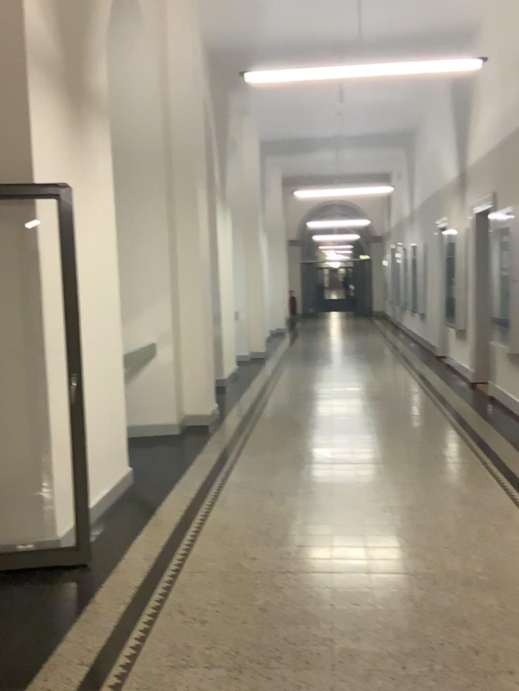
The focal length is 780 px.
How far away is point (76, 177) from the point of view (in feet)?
15.9

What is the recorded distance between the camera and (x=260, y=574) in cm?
410

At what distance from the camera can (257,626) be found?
138 inches

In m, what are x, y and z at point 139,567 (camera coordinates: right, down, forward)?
(-0.64, 1.18, 4.16)

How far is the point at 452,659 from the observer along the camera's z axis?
3.16m

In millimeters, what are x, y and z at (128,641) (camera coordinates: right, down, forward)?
(-572, 1287, 3401)

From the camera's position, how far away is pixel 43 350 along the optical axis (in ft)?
14.3

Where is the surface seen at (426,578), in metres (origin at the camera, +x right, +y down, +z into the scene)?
(0.85, 1.18, 3.98)

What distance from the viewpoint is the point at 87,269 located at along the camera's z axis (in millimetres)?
4984

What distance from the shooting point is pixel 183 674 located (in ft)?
10.2

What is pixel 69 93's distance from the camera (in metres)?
4.73

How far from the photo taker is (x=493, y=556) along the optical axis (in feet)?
13.9
